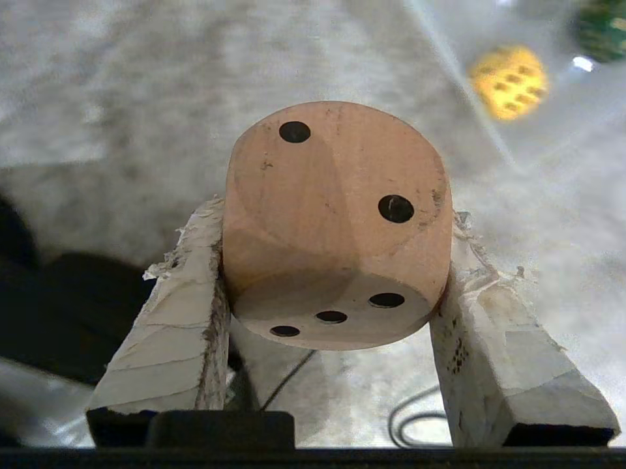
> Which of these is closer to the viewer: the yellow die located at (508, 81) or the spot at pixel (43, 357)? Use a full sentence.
Of the yellow die located at (508, 81) and the spot at pixel (43, 357), the one in front from the camera's view is the spot at pixel (43, 357).
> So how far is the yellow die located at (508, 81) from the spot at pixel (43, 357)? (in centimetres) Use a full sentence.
A straight line from the yellow die located at (508, 81) to the spot at pixel (43, 357) would be 42.4 centimetres long.
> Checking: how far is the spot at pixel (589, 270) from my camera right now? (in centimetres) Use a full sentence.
The distance from the camera to the spot at pixel (589, 270) is 56.2 centimetres.
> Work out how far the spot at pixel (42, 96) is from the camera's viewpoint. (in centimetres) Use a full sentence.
Along the camera's viewing axis, the spot at pixel (42, 96) is 39.5 centimetres out.
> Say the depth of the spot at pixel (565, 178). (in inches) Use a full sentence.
Seen from the camera, the spot at pixel (565, 178) lies at a depth of 19.3 inches.
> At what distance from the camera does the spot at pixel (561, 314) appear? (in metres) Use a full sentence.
The spot at pixel (561, 314) lies at roughly 0.599 metres from the camera.
